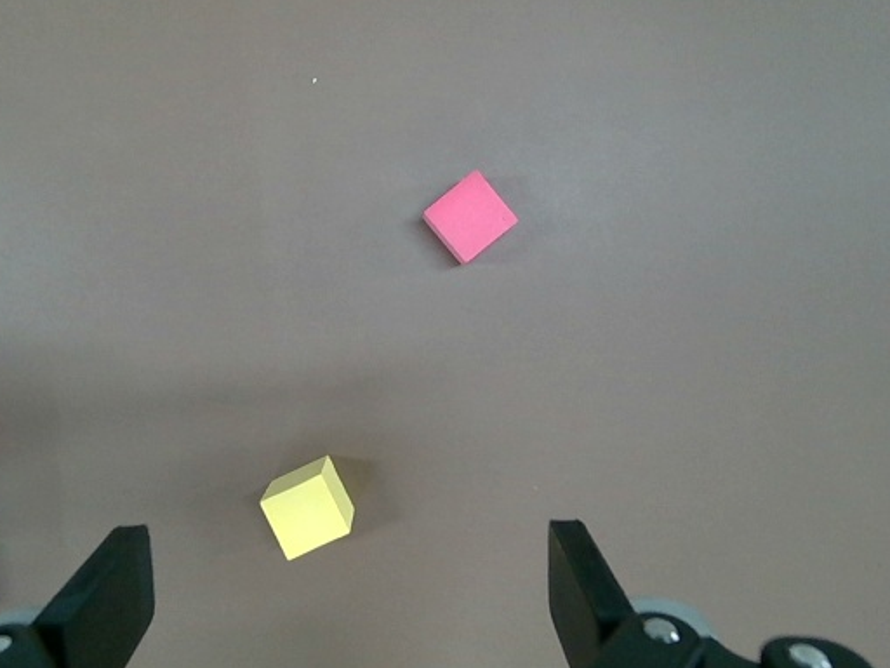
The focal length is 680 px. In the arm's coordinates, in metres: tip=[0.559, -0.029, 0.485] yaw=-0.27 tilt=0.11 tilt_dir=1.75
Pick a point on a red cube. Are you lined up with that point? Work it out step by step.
Red cube: at (466, 216)
Spot straight below the gripper: (404, 343)
Gap right in the image ≈ 0.057 m
Gap up in the image ≈ 0.115 m
Image right, in the arm's axes = (cos(yaw), sin(yaw)) = (cos(-0.27), sin(-0.27)) = (0.964, -0.267)
Image up, in the arm's axes = (-sin(yaw), cos(yaw)) = (0.267, 0.964)
Move = gap right × image right + gap up × image up = 0.057 × (0.964, -0.267) + 0.115 × (0.267, 0.964) = (0.086, 0.096) m
New position = tip + move = (0.559, -0.029) + (0.086, 0.096) = (0.645, 0.067) m
Length of the move = √(0.086² + 0.096²) = 0.129 m
Lined up (within 0.02 m)? 0.129 ≥ 0.02, so no
